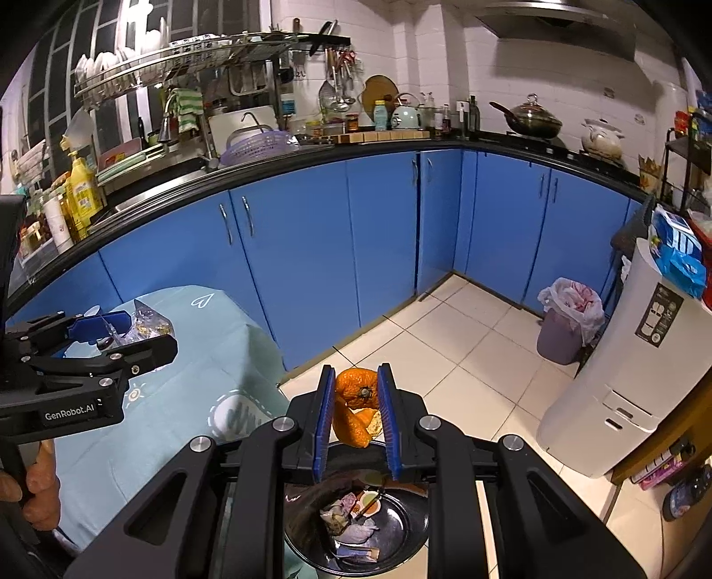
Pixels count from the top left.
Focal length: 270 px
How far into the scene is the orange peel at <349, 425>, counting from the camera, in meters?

I'd say 0.114m.

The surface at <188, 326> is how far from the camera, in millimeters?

Close to 404mm.

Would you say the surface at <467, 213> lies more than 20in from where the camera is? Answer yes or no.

yes

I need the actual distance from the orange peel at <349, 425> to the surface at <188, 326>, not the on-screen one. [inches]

roughly 15.9in

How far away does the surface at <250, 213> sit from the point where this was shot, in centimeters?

65.9cm.

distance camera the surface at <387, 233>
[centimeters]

The surface at <387, 233> sits about 103.9cm away.

